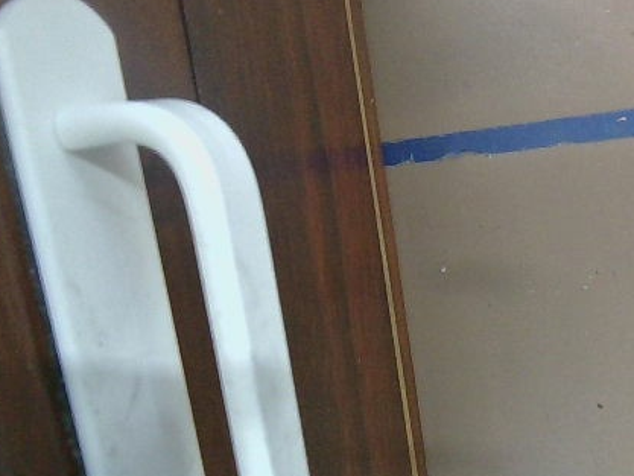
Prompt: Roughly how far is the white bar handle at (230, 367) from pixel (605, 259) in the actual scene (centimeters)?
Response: 17.3 cm

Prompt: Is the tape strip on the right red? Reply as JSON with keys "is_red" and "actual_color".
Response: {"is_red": false, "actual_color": "blue"}

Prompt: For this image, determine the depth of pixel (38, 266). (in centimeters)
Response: 12.6 cm

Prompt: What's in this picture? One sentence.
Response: A close-up of a white handle on a dark brown wood-look panel, next to a grey-brown surface with a strip of blue tape on it.

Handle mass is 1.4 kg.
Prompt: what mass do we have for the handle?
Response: 1.4 kg

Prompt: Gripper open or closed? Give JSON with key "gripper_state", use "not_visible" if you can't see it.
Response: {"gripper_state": "not_visible"}

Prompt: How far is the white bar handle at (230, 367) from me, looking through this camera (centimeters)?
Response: 12.2 cm

